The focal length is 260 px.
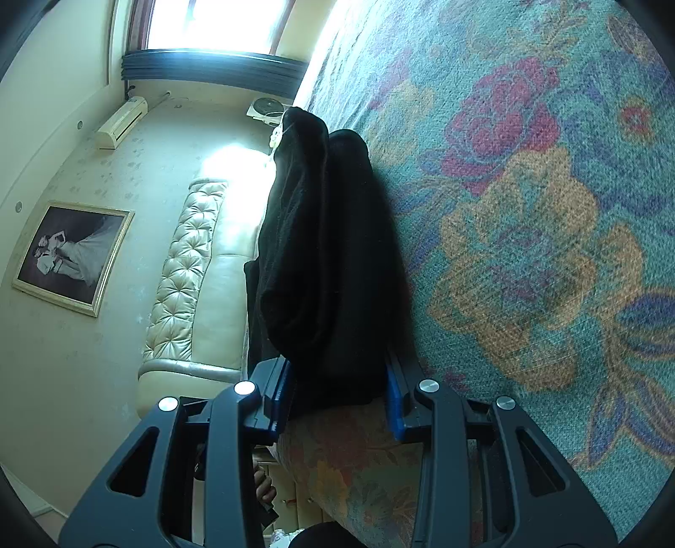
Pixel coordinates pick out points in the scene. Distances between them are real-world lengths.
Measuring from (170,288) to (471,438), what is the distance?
1514 mm

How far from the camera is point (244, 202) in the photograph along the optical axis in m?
1.541

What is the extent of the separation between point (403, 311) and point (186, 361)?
4.084 ft

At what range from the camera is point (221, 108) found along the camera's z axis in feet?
7.901

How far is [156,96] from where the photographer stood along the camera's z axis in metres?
2.114

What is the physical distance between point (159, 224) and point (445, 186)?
2.043 meters

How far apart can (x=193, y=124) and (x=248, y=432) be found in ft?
10.235

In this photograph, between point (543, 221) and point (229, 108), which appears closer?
point (543, 221)

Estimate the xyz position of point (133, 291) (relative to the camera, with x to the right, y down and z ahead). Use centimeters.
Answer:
(-135.6, 11.4, 131.7)

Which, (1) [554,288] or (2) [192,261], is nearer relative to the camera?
(1) [554,288]

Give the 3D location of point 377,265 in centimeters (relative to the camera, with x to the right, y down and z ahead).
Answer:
(1.9, -0.4, 12.4)

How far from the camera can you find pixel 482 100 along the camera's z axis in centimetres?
9.0

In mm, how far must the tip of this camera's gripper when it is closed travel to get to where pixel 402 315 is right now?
38

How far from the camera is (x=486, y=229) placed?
3.73 inches

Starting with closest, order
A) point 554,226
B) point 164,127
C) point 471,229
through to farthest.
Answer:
point 554,226
point 471,229
point 164,127

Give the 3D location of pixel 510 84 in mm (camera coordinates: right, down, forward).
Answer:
(77, -86, 73)

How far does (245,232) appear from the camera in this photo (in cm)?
142.8

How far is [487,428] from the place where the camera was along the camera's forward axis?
0.203 ft

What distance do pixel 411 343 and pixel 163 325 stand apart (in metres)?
1.392

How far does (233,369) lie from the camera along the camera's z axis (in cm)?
106.7

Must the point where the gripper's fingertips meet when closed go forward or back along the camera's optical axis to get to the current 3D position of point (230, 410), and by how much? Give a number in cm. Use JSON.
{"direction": "back", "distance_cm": 6.4}

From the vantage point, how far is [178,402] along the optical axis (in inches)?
2.50

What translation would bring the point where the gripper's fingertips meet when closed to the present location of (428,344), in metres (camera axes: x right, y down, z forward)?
(0.043, -0.002, -0.011)

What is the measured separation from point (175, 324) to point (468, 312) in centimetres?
138.1

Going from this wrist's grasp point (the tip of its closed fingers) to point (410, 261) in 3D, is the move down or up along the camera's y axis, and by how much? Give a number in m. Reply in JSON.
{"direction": "up", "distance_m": 0.044}

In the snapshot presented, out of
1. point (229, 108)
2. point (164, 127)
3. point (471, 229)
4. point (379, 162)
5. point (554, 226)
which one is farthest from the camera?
point (229, 108)

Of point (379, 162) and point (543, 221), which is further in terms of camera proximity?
point (379, 162)
